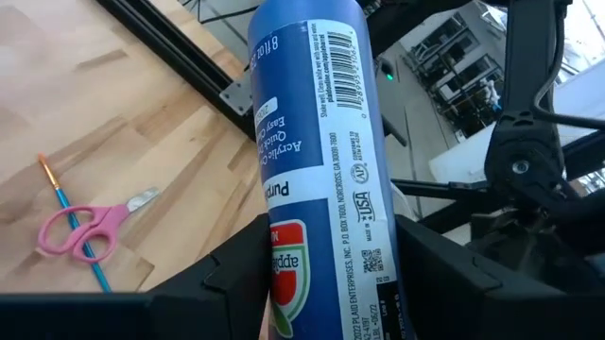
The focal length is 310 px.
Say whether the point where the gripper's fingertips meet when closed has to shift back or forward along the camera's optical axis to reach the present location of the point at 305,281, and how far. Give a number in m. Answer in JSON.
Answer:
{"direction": "back", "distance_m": 0.026}

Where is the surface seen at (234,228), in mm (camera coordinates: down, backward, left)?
(74, -410, 94)

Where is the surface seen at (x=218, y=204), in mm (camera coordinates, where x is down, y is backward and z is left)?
(42, -412, 116)

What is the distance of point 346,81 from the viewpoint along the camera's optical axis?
0.312 feet

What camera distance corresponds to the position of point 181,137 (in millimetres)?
427

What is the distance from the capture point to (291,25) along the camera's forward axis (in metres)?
0.10

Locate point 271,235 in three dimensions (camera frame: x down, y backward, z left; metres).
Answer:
(0.019, -0.093, 0.010)

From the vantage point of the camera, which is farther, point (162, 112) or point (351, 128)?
point (162, 112)

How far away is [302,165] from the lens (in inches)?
3.50

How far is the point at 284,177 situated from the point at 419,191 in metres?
0.49

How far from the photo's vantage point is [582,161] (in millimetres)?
439

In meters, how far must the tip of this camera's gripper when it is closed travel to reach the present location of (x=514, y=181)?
0.22

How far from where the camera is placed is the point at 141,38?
1.547 feet

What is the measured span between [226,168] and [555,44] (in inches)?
15.90

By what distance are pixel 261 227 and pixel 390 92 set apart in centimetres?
124.5

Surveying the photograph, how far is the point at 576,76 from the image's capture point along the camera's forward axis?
330.1 cm

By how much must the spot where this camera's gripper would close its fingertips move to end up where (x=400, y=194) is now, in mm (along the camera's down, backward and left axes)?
(15, -386, -144)

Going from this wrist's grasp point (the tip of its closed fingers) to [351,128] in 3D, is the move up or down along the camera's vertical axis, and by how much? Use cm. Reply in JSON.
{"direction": "up", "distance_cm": 3.2}

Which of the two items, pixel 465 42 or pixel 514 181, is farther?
pixel 465 42

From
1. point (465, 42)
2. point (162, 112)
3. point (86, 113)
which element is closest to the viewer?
point (86, 113)

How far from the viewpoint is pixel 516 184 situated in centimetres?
25.1

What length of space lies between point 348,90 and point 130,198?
12.39 inches

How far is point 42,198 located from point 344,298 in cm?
31.4

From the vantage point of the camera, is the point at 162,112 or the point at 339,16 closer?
the point at 339,16

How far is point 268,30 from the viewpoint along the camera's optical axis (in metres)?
0.10

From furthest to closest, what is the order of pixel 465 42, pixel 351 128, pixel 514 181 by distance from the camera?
1. pixel 465 42
2. pixel 514 181
3. pixel 351 128
